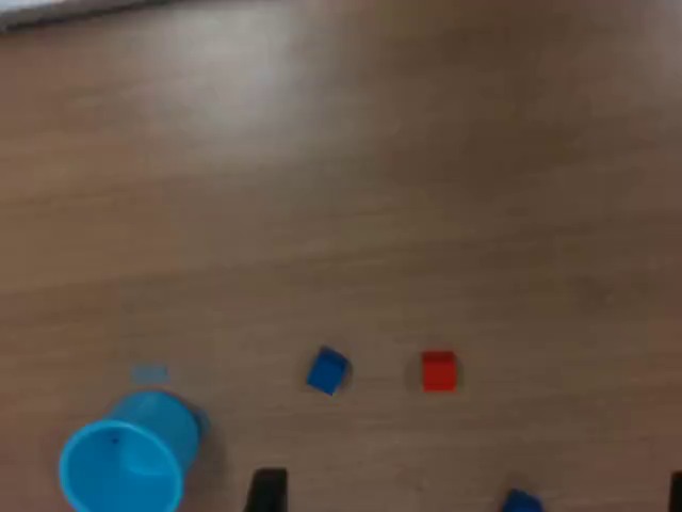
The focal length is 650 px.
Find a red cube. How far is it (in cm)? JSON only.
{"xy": [437, 371], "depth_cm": 52.5}
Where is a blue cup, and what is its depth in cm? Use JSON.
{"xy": [124, 464], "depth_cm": 58.1}
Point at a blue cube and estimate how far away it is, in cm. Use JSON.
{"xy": [326, 369], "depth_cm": 53.2}
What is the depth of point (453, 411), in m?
0.558
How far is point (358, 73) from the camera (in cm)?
49.7
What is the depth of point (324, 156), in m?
0.514
